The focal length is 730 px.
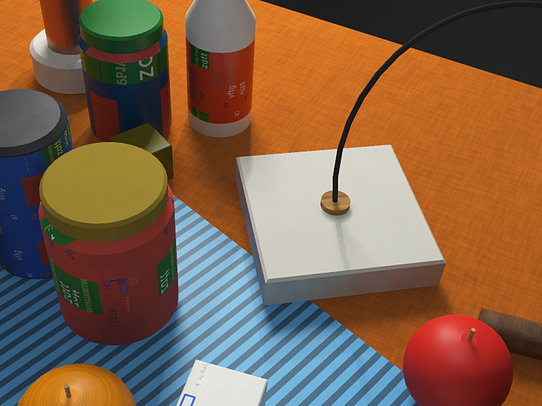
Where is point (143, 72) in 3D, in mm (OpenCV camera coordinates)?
(-99, -101, 569)

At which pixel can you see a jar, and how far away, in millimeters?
(124, 66), 559 millimeters

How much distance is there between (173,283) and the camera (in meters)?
0.479

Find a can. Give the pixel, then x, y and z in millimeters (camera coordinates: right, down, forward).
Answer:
(22, 172), at (-151, -19, 444)

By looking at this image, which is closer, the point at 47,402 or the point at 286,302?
the point at 47,402

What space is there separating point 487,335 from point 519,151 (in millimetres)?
268

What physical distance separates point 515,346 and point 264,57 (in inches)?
15.24

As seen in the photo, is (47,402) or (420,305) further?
(420,305)

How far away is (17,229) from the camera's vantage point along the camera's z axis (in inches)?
18.79

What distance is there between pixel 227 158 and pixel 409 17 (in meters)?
2.105

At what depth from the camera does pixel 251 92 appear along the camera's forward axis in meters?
0.635

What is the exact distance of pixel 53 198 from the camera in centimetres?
41.5

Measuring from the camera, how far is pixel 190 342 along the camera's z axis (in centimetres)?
48.8

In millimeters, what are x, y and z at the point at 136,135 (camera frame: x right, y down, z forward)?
(-107, -53, 581)

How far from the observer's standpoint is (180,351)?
48.3 centimetres

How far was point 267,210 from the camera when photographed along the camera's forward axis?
541 millimetres

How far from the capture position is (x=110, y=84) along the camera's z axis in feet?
1.874

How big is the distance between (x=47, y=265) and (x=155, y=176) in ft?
0.420

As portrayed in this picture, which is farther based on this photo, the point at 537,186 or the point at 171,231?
the point at 537,186
